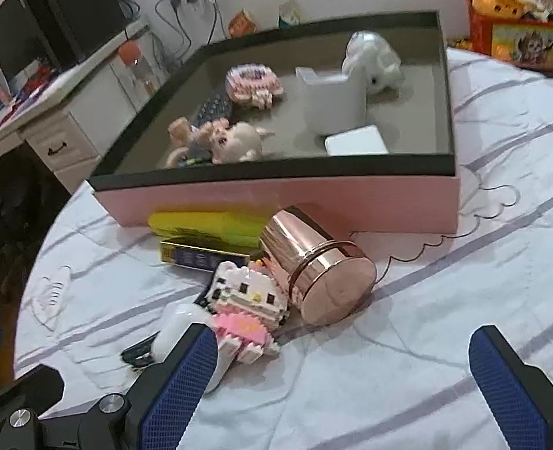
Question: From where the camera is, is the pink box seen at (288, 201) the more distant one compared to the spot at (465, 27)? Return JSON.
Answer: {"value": false}

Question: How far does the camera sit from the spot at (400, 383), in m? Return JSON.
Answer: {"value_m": 0.15}

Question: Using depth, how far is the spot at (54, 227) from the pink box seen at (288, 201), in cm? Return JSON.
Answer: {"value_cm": 31}

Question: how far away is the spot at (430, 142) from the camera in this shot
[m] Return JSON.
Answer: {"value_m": 0.25}

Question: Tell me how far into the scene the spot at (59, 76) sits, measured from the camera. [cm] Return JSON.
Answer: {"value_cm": 103}

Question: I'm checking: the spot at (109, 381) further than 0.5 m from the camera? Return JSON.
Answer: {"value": false}

